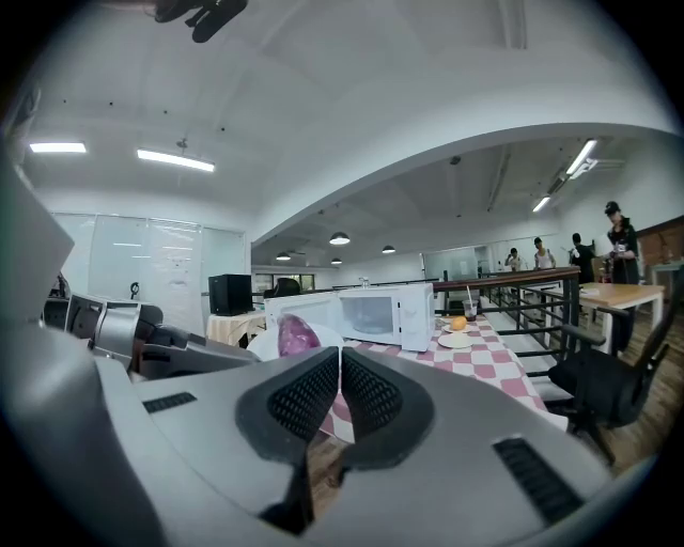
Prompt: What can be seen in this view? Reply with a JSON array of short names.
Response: ["gripper", "purple object", "microwave", "checkered tablecloth", "plate", "orange fruit", "drink cup", "black speaker-like box", "office chair", "railing", "table", "people", "ceiling lights"]

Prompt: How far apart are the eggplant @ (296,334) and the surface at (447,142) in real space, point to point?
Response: Around 1.74 metres.

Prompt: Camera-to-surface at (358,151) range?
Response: That's 1.61 metres.

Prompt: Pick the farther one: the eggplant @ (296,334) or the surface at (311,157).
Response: That would be the surface at (311,157).

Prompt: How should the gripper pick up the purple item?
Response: Grip it gently around the middle.

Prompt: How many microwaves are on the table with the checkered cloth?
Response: There is one microwave.

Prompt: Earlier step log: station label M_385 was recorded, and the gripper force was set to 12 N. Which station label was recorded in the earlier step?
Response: The recorded station label was M_385.

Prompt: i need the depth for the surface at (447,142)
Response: 1.02 metres, roughly.

